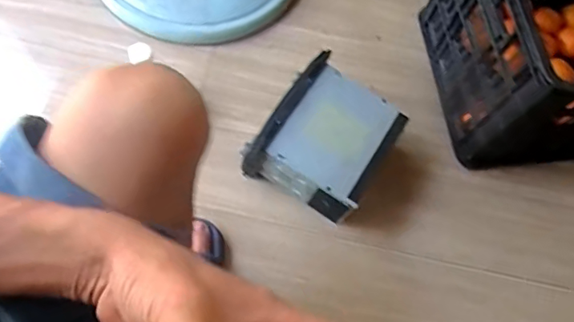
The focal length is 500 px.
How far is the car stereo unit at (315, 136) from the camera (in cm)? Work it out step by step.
Edge pixels: (368, 89), (287, 194)
Real size: about 20.7 cm
Size in the image = sqrt((368 - 287)^2 + (194 - 89)^2) = 133 px
Distance from the camera = focal length * real size / size in the image = 500 * 20.7 / 133 = 77.8 cm
